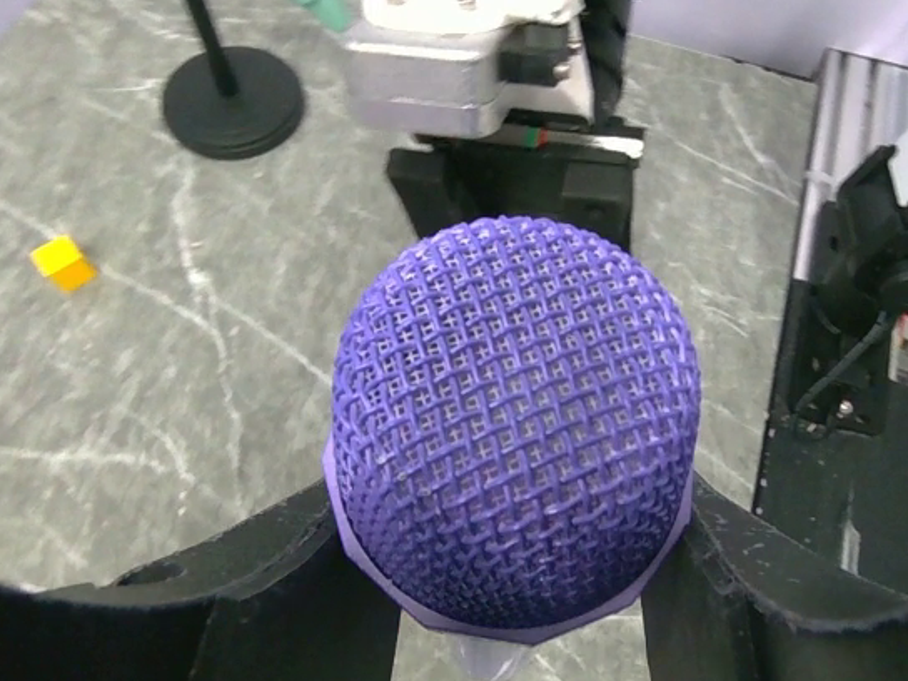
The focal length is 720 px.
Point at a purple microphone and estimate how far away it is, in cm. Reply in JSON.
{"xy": [514, 431], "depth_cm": 8.2}
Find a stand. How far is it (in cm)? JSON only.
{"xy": [234, 94], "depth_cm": 59.1}
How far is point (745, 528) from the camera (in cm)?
9.4
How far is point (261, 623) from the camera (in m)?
0.07
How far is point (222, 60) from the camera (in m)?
0.56
